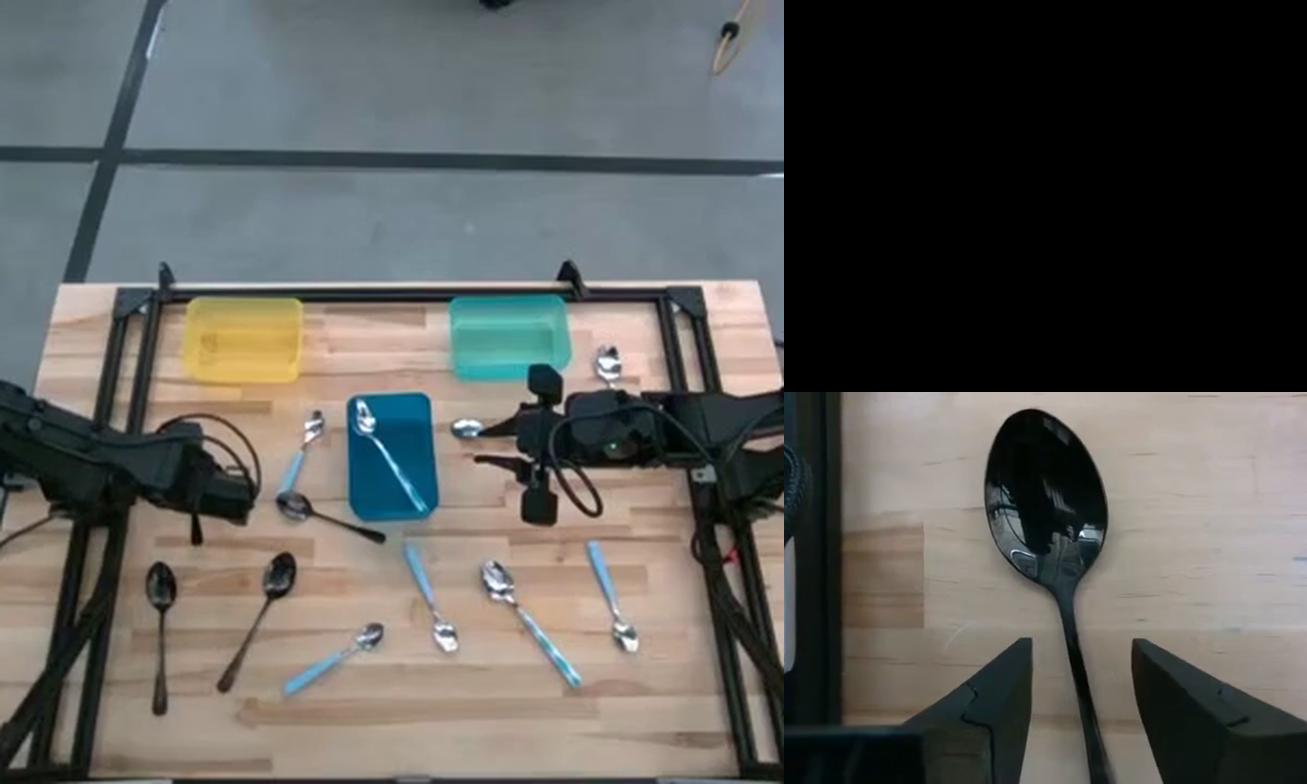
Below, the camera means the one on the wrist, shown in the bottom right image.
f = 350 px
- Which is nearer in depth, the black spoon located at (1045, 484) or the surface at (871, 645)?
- The black spoon located at (1045, 484)
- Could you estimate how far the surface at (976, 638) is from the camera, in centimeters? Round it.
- 13 centimeters
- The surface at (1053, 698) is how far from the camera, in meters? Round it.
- 0.12 meters
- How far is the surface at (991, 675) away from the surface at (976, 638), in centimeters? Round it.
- 5 centimeters
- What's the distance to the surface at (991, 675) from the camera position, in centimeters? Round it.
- 8 centimeters
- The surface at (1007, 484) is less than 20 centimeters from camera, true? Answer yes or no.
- Yes
